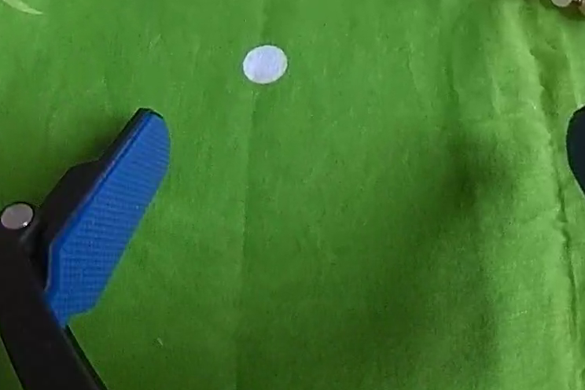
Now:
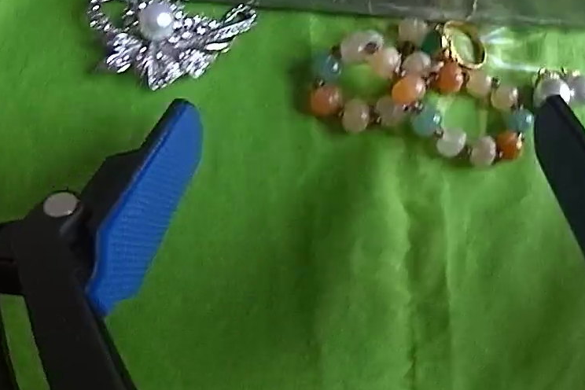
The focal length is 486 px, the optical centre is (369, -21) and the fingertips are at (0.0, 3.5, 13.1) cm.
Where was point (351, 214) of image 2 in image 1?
[486, 57]
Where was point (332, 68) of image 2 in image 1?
out of view
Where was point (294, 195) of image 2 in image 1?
[431, 43]
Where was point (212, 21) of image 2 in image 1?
out of view
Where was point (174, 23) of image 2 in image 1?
out of view
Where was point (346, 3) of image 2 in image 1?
out of view
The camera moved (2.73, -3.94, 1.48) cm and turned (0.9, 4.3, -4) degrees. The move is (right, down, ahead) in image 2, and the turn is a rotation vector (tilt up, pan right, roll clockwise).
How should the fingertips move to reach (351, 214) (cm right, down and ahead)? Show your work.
In image 1: (486, 57)
Lens distortion: too large to triangulate
Depth ≈ 12.8 cm
Right of the camera ≈ -0.5 cm
Down from the camera ≈ 6.7 cm
From the fingertips = (right, down, depth) - fingertips = (-0.5, 6.7, 12.8) - (0.0, 3.5, 13.1) = (-0.5, 3.2, -0.3) cm
Between the fingers? no
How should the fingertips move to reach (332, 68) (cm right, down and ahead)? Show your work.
In image 1: out of view, so can't triangulate
Depth ≈ 14.8 cm
Right of the camera = (x - centre x) · depth / focal length = (332 - 369) · 14.8 / 486 = -1.1 cm
Down from the camera = (y - centre y) · depth / focal length = (68 - (-21)) · 14.8 / 486 = 2.7 cm
From the fingertips = (right, down, depth) - fingertips = (-1.1, 2.7, 14.8) - (0.0, 3.5, 13.1) = (-1.1, -0.8, 1.7) cm
Between the fingers? no
